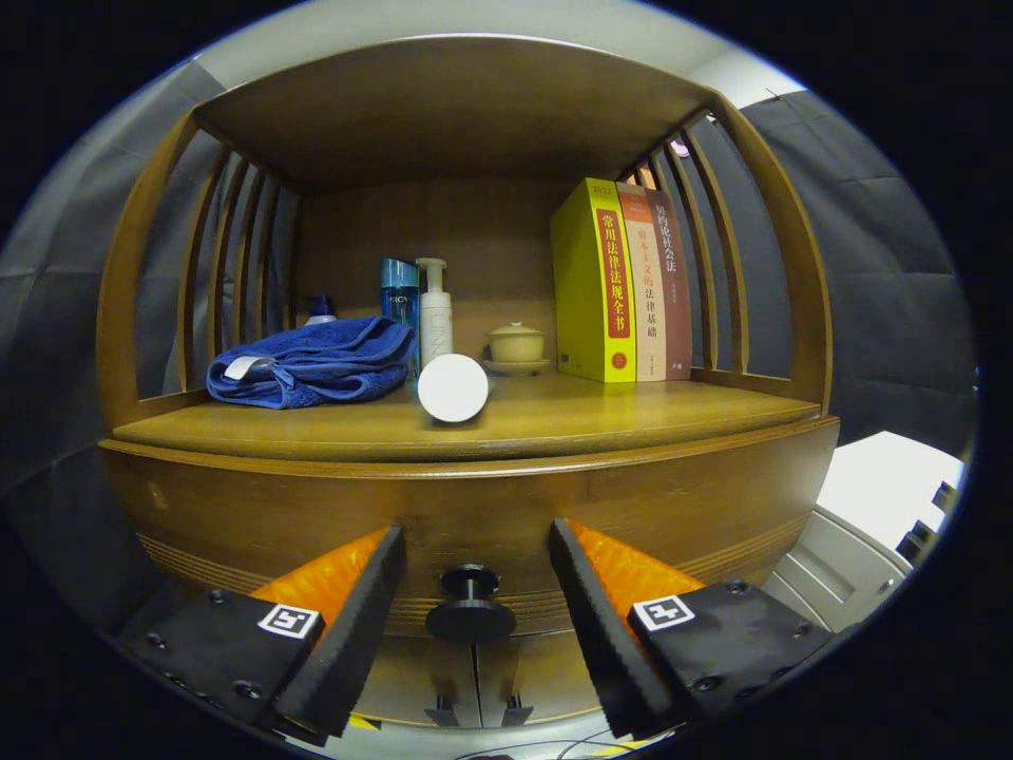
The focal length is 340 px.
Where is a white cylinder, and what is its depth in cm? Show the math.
Pixel: (453, 381)
Edges: (417, 387), (489, 387)
Size in the image = 489 - 417 = 72 px
Physical size: about 4.0 cm
Depth = focal length * physical size / size in the image = 340 * 4.0 / 72 = 18.9 cm
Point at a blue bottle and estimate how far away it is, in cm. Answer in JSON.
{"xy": [397, 270], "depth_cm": 44.9}
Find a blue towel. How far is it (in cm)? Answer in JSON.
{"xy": [364, 346], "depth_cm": 31.1}
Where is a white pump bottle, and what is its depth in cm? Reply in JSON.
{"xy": [435, 302], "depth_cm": 47.2}
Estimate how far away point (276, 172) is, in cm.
33.0
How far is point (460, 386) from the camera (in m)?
0.188
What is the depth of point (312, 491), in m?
0.142
